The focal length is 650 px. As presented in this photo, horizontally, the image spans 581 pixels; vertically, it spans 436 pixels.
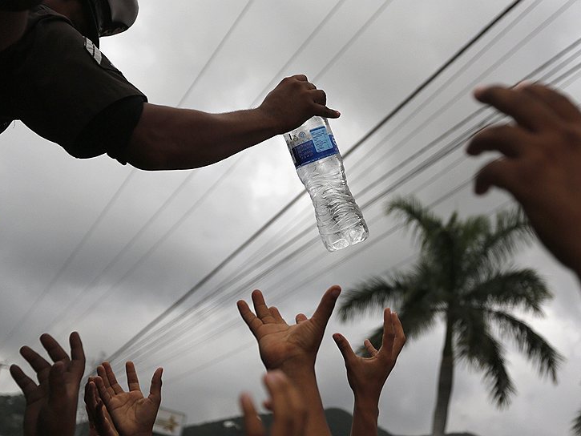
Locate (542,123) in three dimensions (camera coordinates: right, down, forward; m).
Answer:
(0.38, -0.14, 0.99)

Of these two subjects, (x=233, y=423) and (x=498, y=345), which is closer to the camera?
(x=498, y=345)

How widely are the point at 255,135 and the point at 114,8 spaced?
693 millimetres

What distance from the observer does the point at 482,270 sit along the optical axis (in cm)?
1713

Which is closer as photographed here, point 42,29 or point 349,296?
point 42,29

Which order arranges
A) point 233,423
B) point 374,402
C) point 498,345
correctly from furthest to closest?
point 233,423, point 498,345, point 374,402

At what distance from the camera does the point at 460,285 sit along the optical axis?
56.7 ft

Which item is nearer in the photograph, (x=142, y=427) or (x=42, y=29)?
(x=42, y=29)

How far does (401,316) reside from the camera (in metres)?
16.8

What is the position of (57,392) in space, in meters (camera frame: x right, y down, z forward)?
(-0.74, 0.55, 2.09)

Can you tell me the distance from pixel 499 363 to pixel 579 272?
55.4 ft

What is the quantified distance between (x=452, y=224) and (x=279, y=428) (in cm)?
1699

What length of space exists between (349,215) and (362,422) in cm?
382

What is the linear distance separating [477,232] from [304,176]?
44.3 feet

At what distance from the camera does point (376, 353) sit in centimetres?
242

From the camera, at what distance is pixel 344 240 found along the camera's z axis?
471cm

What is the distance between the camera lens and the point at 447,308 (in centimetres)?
1725

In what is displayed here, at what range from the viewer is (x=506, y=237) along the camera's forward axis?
16.5 m

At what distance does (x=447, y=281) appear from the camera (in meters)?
17.1

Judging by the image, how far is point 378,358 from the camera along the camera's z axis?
2.33 metres

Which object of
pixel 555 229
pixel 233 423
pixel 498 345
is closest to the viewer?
pixel 555 229

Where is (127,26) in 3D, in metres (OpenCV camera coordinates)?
(-0.58, -0.68, 2.34)

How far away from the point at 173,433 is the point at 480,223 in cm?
3073
